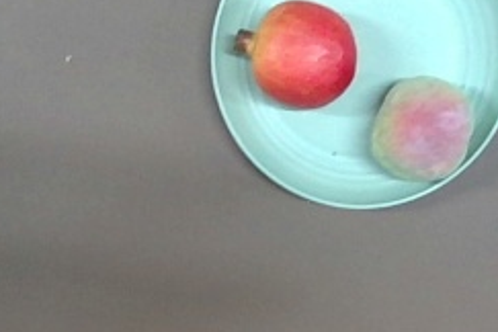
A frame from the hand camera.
The distance from the camera to the fruit @ x=300, y=50 is 0.54 m.
In reality, the fruit @ x=300, y=50 is 0.07 m wide.
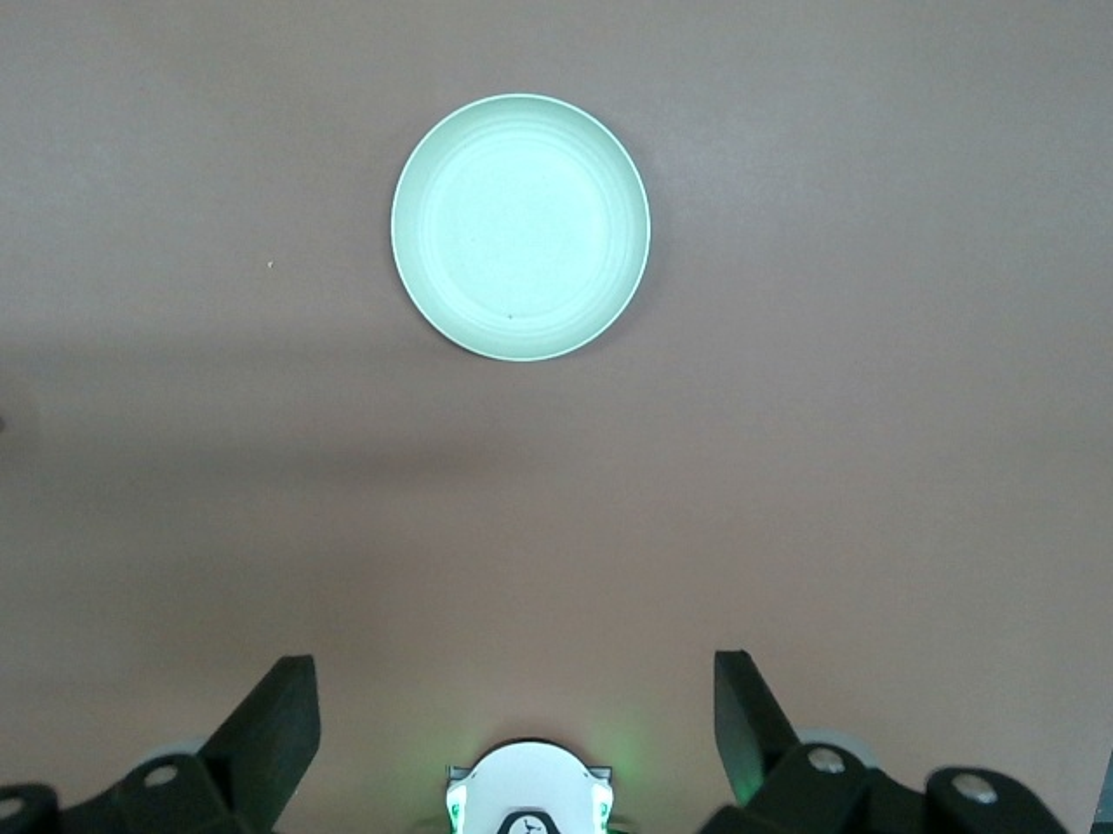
The distance from the camera to the green plate is 0.60 m.
In reality, the green plate is 0.23 m wide.
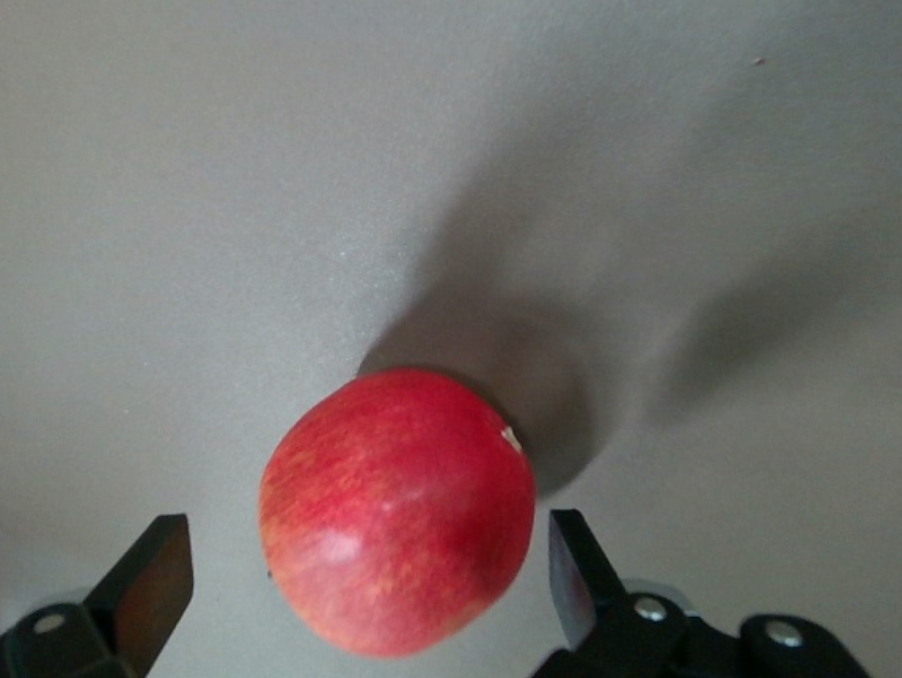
The distance from the camera to the apple @ x=396, y=496 is 0.14 m.
In reality, the apple @ x=396, y=496 is 0.07 m wide.
